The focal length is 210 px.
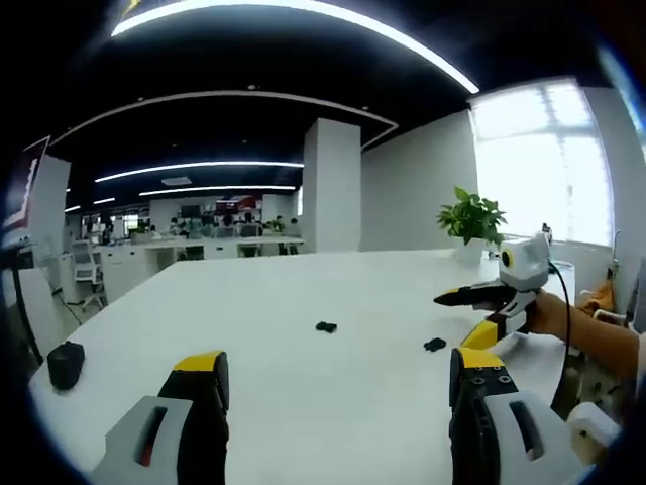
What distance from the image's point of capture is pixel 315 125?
2899 mm

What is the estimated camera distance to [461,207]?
875mm

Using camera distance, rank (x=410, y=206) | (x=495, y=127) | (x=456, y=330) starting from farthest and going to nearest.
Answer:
(x=410, y=206)
(x=495, y=127)
(x=456, y=330)

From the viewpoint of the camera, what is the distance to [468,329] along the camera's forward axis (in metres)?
0.274

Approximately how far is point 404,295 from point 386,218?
3.124m

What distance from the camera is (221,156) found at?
3.865 m

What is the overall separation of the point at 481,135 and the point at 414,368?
2.776m

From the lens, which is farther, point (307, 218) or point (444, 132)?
point (307, 218)

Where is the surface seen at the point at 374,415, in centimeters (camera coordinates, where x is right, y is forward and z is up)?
(3.6, 14.0, -13.7)

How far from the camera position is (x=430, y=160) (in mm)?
2504

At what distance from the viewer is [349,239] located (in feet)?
10.546

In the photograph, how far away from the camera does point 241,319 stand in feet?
1.055

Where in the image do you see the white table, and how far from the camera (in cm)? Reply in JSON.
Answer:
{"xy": [252, 303], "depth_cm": 39.4}

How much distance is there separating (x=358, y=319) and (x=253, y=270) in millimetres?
470

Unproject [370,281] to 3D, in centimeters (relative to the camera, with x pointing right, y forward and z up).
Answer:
(10.7, 58.0, -7.7)

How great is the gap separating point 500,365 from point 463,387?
0.087ft

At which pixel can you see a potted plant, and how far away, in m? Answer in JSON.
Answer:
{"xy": [471, 217], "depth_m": 0.829}

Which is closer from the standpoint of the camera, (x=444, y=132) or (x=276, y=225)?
(x=444, y=132)

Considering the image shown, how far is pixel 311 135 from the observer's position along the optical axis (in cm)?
304.7
